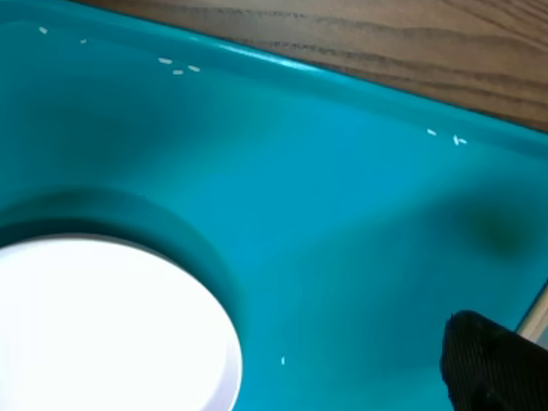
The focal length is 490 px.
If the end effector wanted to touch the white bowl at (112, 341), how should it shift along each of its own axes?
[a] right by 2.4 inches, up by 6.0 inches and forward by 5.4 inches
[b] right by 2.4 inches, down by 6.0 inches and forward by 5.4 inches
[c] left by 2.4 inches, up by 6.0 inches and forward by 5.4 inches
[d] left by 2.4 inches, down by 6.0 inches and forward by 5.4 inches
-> [d]
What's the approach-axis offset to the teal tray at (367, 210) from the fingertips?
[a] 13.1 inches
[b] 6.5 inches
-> [b]
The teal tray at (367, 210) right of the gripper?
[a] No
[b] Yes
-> [b]
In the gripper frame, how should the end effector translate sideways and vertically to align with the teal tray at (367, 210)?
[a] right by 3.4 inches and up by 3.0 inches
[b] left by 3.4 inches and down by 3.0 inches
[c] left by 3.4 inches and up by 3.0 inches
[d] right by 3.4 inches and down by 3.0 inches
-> [d]
